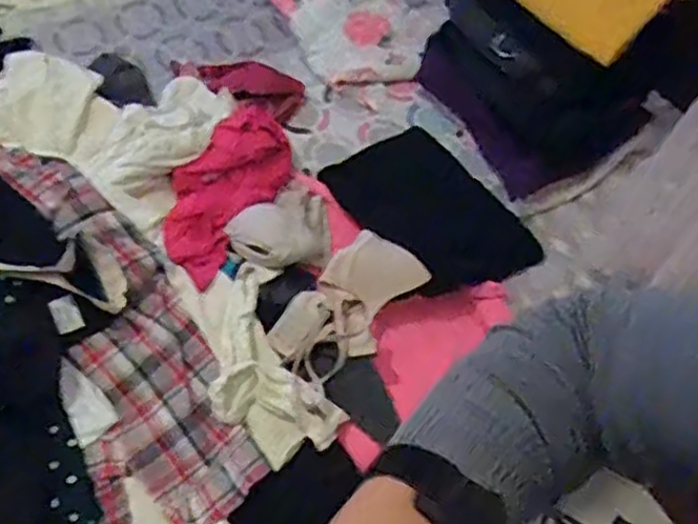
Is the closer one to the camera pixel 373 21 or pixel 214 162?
pixel 214 162

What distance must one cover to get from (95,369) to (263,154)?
0.408 meters

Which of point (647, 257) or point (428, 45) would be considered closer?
point (647, 257)

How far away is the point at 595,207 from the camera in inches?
43.62

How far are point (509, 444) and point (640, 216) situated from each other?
831mm

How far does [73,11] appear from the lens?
4.641ft

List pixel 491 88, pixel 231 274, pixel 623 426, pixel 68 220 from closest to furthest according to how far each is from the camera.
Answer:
1. pixel 623 426
2. pixel 68 220
3. pixel 231 274
4. pixel 491 88

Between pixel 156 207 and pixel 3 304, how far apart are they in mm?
257

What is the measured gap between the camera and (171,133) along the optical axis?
1.131 meters

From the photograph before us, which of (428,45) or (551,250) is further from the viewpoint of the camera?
(428,45)

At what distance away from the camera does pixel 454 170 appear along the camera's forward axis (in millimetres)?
1195

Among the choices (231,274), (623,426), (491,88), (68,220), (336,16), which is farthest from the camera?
(336,16)

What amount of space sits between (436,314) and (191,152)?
0.455 metres

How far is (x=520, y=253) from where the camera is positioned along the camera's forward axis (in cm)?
112.2

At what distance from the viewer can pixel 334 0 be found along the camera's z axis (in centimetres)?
142.1

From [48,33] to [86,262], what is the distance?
70.2cm

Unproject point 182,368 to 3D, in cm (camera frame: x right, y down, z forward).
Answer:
(-21.4, 13.7, 92.5)

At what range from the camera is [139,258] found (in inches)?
38.53

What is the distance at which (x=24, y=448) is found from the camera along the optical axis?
0.848 meters

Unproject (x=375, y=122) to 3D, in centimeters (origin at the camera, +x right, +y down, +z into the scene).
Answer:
(4.7, -24.5, 127.9)

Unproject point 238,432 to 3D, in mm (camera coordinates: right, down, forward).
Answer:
(-139, 214, 906)

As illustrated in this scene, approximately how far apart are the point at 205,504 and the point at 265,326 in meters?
0.242

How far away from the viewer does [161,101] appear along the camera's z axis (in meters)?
1.191
